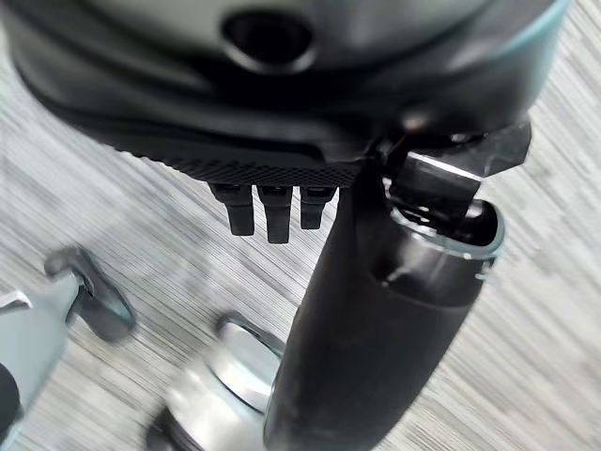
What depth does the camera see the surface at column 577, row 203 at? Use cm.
It's about 63.5 centimetres away.
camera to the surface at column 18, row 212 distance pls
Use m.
About 0.491 metres.
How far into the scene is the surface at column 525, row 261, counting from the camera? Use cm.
Around 62.5 centimetres.
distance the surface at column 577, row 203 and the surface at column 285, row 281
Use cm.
Looks like 66.9 centimetres.
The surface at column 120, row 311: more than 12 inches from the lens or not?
yes
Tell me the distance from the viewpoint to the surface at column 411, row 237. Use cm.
Its depth is about 6.8 centimetres.
